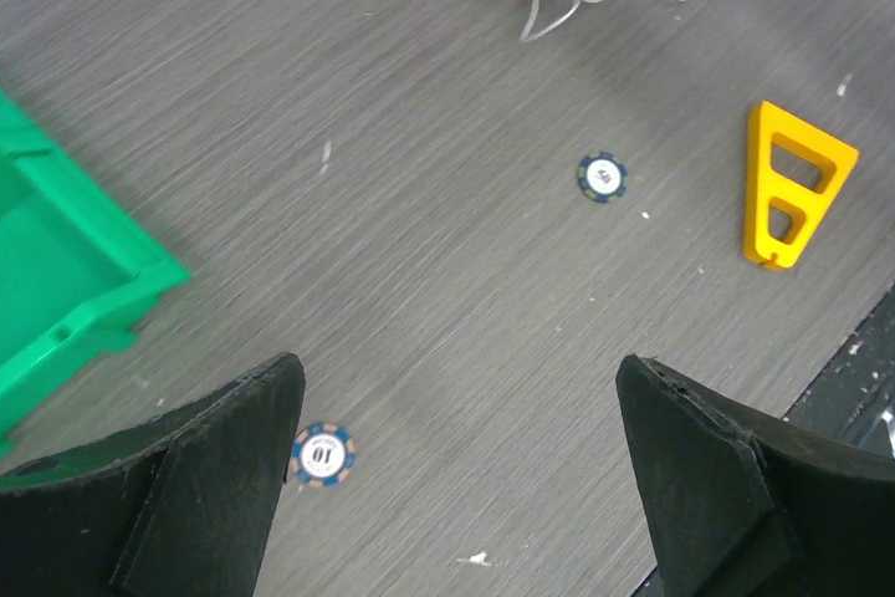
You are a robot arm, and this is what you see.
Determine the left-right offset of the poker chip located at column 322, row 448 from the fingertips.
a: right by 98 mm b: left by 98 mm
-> b
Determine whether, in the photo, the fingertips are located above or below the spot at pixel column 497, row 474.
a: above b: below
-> a
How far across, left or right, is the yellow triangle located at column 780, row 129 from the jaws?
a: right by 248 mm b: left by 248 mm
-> a
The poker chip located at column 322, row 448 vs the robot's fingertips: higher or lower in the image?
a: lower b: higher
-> a
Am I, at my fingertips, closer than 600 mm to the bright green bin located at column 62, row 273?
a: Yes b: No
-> a
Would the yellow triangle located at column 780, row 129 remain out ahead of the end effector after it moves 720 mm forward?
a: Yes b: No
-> b
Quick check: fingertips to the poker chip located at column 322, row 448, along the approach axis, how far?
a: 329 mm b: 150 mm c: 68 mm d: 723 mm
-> c
